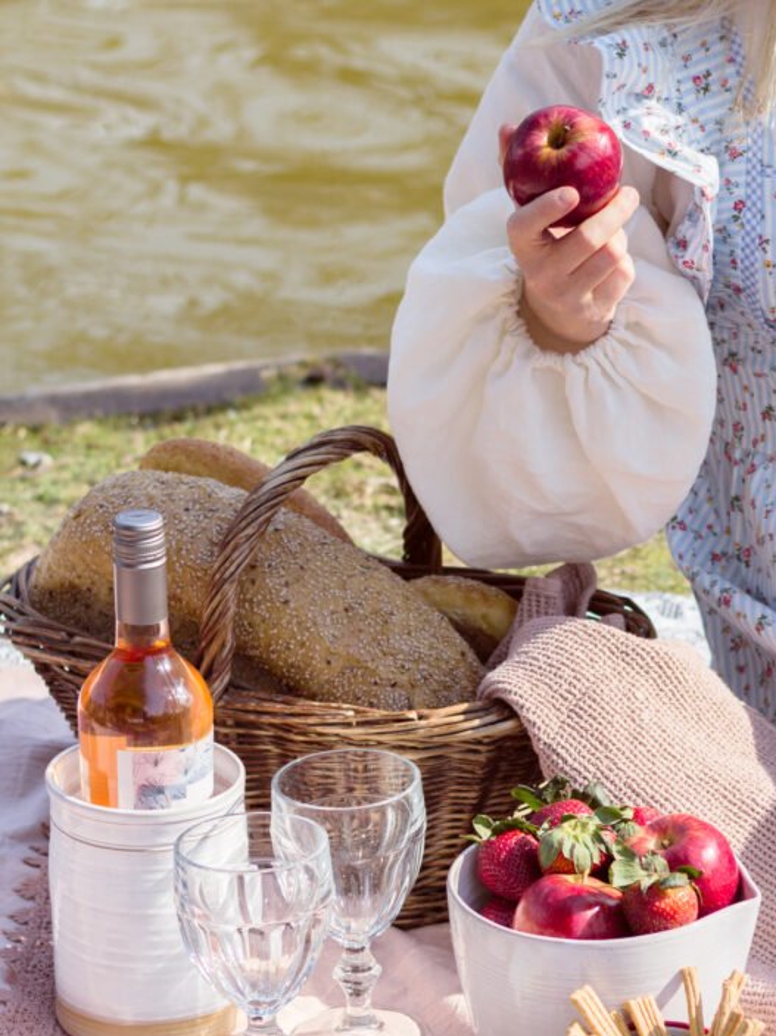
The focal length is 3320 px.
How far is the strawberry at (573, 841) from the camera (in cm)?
188.1
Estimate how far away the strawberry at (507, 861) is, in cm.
189.6
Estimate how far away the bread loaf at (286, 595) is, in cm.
216.3
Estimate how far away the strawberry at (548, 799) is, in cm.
194.2
